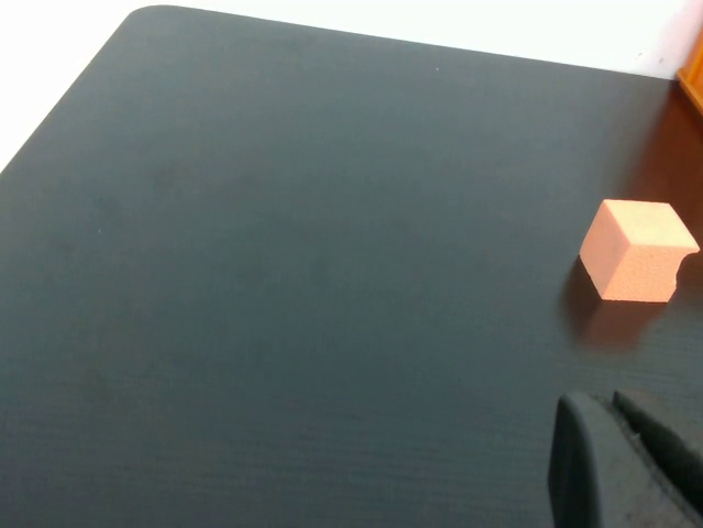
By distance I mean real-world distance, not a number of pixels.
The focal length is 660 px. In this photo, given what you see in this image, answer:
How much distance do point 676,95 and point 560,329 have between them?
1.090ft

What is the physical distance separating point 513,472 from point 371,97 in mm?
300

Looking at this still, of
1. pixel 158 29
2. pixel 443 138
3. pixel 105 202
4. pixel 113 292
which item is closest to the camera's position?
pixel 113 292

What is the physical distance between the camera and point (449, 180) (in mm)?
403

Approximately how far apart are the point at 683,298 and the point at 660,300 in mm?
15

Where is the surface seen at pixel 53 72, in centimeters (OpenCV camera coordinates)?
(-23.5, -16.1, 53.5)

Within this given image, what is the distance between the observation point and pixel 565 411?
0.105 metres

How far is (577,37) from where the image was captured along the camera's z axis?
0.555m

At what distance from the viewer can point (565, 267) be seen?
0.353 meters

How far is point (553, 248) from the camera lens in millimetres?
365

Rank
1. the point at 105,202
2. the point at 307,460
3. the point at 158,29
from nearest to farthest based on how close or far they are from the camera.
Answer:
the point at 307,460, the point at 105,202, the point at 158,29

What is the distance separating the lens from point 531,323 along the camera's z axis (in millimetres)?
316

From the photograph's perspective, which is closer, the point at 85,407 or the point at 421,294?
the point at 85,407

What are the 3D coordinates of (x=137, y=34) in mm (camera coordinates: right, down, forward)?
(-156, -178, 498)

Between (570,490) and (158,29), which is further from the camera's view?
(158,29)

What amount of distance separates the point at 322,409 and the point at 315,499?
0.039 m

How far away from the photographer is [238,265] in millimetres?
320

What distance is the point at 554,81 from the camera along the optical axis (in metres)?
0.534

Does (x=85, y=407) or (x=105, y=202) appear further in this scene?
(x=105, y=202)

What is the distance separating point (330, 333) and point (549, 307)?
4.42 inches

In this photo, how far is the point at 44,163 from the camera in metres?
0.362

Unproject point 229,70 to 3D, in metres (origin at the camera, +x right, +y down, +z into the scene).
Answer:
(-0.084, -0.144, 0.474)

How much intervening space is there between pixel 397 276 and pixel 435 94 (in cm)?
21.3
